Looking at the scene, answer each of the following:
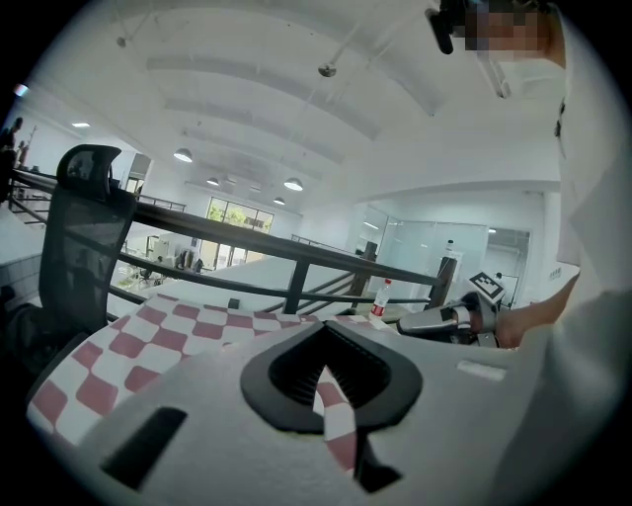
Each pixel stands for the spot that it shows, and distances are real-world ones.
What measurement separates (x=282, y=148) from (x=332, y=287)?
4.21 meters

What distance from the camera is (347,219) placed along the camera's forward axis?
382.3cm

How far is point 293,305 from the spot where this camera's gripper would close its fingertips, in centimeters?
65.0

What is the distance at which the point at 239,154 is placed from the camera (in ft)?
13.46

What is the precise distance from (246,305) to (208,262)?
477.1 centimetres

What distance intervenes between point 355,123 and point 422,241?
11.594ft

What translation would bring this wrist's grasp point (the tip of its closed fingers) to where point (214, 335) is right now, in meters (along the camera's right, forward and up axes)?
(-0.312, 0.237, -0.188)

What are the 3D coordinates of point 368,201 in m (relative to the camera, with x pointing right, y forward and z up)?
(1.131, 3.269, 1.186)

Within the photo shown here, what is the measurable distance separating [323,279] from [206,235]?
6.948ft

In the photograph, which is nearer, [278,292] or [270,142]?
[278,292]

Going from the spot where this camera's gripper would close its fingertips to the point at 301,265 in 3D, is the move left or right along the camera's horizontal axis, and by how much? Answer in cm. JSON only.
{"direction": "left", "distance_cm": 9.3}

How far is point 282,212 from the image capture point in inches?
233.01

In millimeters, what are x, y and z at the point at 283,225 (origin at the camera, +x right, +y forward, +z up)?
(-1467, 5931, 1077)

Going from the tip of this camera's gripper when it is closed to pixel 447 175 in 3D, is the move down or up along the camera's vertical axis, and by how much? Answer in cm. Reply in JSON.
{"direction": "up", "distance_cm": 110.6}

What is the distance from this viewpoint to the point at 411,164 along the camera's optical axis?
6.916 feet

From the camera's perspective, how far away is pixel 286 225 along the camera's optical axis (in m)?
5.96

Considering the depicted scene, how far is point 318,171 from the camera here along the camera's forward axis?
4706 mm

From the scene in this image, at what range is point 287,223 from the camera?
19.570ft

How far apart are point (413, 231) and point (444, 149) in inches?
112.06

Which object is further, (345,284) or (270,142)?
(270,142)

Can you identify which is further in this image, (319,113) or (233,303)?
(319,113)

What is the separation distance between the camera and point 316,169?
464.2 cm

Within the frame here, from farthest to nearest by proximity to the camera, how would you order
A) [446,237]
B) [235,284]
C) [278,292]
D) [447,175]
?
[446,237] → [447,175] → [278,292] → [235,284]

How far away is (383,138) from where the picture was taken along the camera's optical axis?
2777 mm

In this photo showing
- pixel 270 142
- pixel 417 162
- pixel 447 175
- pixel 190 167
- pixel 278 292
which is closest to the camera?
pixel 278 292

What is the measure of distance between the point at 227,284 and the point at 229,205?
244.16 inches

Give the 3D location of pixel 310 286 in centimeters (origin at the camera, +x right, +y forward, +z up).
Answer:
(-15.1, 236.4, -54.7)
